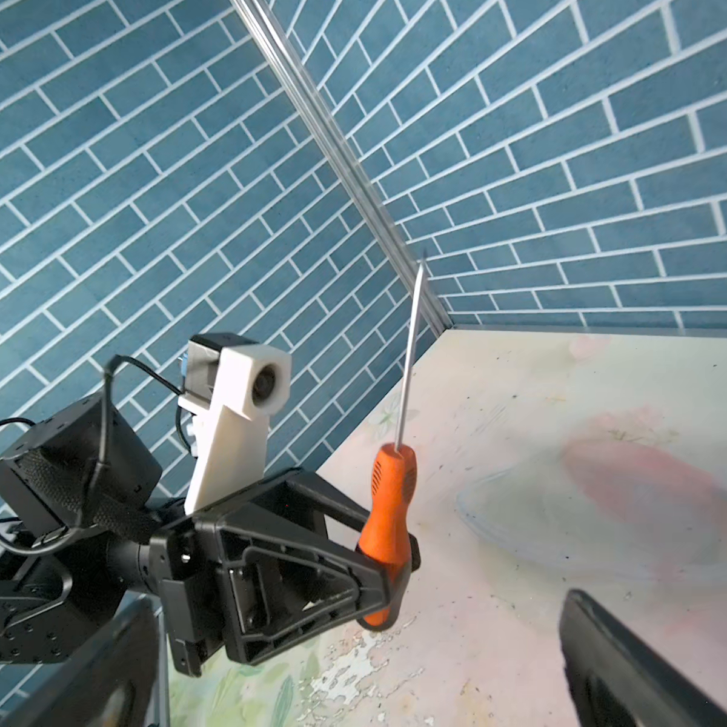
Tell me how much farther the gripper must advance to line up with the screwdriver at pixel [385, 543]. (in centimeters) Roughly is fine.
6
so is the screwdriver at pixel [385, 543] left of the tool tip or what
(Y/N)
N
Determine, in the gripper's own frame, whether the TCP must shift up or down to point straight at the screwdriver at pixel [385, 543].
down
